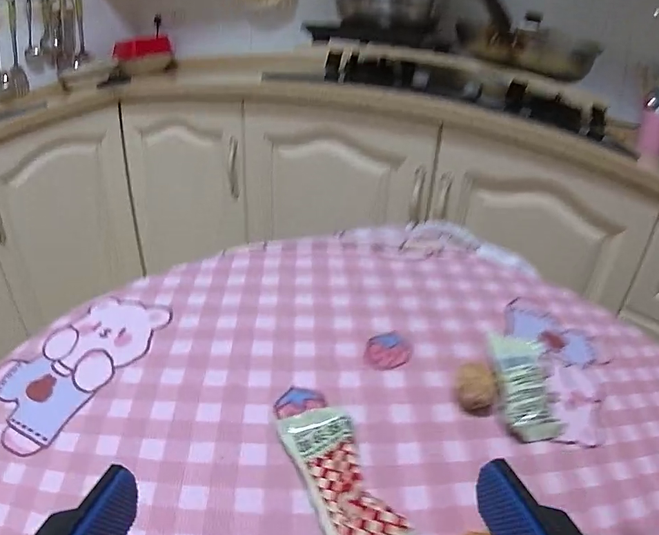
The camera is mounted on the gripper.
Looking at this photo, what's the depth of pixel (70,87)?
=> I'd estimate 1222 mm.
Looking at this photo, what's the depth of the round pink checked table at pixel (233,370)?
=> I'd estimate 221 mm.
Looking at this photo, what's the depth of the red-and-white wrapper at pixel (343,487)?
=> I'd estimate 158 mm.
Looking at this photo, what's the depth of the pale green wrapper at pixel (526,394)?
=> I'd estimate 209 mm.
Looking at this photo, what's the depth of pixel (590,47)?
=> I'd estimate 686 mm.
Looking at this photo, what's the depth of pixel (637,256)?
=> I'd estimate 598 mm.
